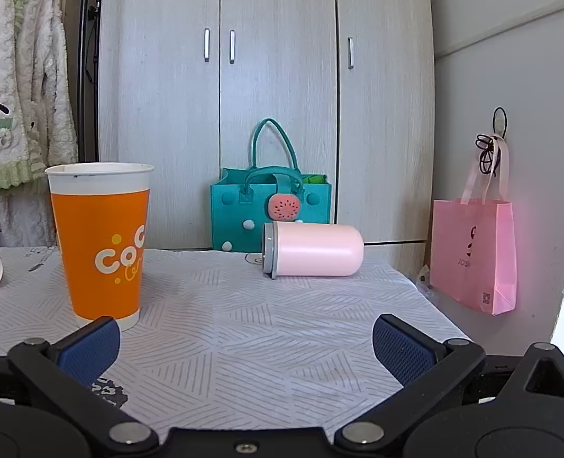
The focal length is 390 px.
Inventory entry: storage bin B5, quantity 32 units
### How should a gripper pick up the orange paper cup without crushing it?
Grip its sides gently, keeping it upright

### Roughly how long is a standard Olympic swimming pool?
50 metres

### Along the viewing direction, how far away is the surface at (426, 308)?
It's about 38 cm away.

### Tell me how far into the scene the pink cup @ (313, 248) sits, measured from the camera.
Estimated at 44 cm.

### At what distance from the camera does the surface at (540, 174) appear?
75 cm, roughly.

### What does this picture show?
A robot gripper faces a table covered with a pale patterned cloth, holding an orange and white cup, a pink container on its side and a teal handbag, with a pink bag hanging on the wall to the right and pale cupboards behind.

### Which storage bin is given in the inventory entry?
The storage bin given is B5.

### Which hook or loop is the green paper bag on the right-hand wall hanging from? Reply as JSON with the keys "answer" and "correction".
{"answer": "a black loop on the wall", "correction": "The bag hanging on the right-hand wall is pink, not green."}

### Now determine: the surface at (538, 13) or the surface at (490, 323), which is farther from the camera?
It's the surface at (490, 323).

